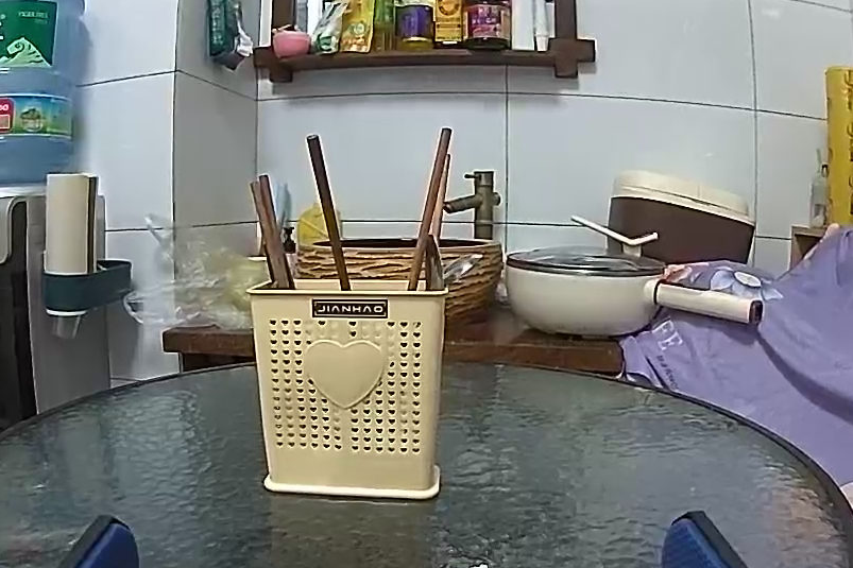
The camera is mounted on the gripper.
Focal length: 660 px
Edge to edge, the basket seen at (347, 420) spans 13.2 cm.
